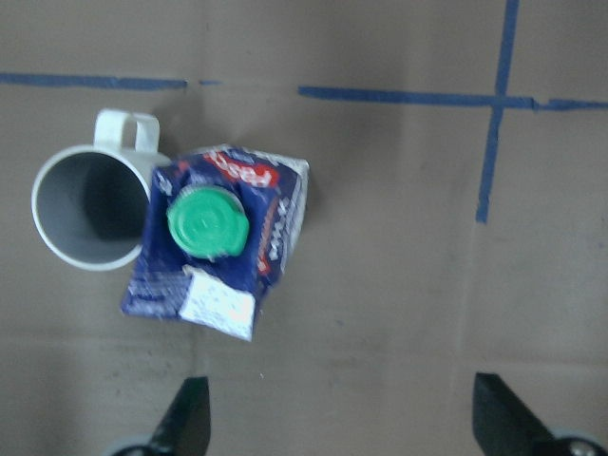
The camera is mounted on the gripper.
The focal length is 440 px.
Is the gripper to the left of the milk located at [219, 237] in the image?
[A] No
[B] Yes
[A] No

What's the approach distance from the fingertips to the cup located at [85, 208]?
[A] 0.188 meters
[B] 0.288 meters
[A] 0.188 meters

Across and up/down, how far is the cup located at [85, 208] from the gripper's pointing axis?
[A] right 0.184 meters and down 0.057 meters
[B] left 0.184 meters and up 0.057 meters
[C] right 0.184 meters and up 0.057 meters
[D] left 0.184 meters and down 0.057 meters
[B] left 0.184 meters and up 0.057 meters

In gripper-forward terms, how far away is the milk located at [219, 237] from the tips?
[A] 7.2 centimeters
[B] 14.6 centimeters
[A] 7.2 centimeters

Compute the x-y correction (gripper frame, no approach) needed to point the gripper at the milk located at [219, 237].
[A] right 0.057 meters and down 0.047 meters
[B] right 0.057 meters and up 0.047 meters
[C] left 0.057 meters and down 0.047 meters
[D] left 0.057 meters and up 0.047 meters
[D] left 0.057 meters and up 0.047 meters

